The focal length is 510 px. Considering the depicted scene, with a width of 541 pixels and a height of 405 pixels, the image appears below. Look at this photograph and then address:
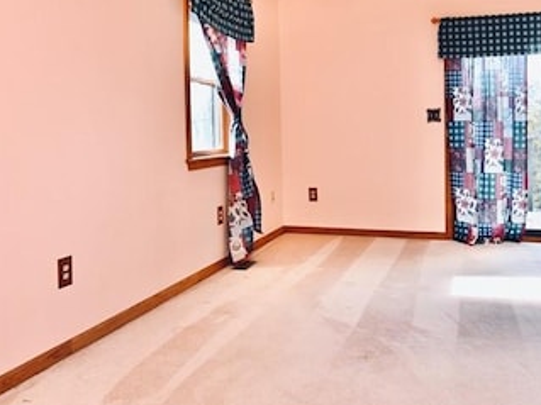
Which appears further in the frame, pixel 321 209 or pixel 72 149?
pixel 321 209

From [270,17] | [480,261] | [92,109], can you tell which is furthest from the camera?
[270,17]

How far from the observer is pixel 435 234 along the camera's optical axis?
14.6ft

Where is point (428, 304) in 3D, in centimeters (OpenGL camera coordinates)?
(90, -57, -292)

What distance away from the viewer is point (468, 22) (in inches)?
158

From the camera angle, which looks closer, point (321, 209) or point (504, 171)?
point (504, 171)

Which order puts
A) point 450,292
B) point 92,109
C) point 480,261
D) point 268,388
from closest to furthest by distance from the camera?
1. point 268,388
2. point 92,109
3. point 450,292
4. point 480,261

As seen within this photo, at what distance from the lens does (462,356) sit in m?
2.25

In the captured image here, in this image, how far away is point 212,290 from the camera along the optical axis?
3.34m

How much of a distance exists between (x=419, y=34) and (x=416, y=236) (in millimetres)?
1785

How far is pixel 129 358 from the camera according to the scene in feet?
8.02

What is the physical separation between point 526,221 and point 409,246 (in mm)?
1031

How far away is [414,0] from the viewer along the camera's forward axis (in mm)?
4251

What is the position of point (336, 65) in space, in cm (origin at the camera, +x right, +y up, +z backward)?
(61, 127, -457)

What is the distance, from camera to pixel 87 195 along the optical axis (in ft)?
8.36

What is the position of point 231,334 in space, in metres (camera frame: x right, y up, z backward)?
(-0.17, -0.63, -2.64)

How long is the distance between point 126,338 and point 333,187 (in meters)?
2.56

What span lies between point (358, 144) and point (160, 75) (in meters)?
2.15

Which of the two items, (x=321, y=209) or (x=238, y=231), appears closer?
(x=238, y=231)

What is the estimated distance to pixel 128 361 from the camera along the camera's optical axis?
2413mm

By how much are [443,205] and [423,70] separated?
47.5 inches

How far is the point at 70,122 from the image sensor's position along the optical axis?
242 cm

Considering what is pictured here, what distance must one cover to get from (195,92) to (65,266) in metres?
1.56
